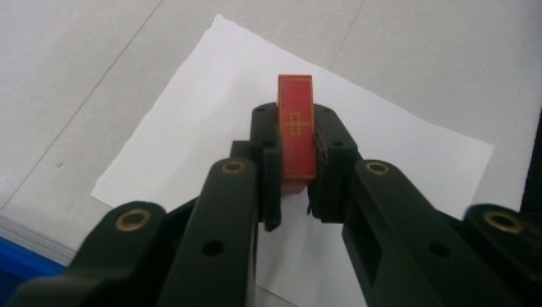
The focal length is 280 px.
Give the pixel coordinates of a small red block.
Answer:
(294,128)

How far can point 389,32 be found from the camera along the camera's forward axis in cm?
14.7

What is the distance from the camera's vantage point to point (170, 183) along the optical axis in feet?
0.384

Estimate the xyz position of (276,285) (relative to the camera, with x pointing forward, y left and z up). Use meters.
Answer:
(0.111, -0.002, -0.053)

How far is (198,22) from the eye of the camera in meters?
0.138

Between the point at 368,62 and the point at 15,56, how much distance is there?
0.167m

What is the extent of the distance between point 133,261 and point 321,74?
11.7 centimetres

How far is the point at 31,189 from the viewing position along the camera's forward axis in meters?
0.112

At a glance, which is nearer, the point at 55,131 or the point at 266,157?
the point at 266,157

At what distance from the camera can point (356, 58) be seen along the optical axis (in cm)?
14.1

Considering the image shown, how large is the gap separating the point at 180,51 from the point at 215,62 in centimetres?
1.7

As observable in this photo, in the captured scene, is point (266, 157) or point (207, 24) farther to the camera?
point (207, 24)

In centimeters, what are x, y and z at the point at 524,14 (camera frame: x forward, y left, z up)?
(15.9, -14.6, 8.0)

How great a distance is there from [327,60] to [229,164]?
0.294ft

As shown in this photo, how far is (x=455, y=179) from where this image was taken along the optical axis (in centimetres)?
12.9

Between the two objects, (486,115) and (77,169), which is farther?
(486,115)

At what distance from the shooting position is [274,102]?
11.8 centimetres

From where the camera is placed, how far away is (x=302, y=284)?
112 millimetres

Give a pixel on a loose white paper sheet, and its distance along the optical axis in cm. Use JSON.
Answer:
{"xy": [193, 146], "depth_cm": 12.2}
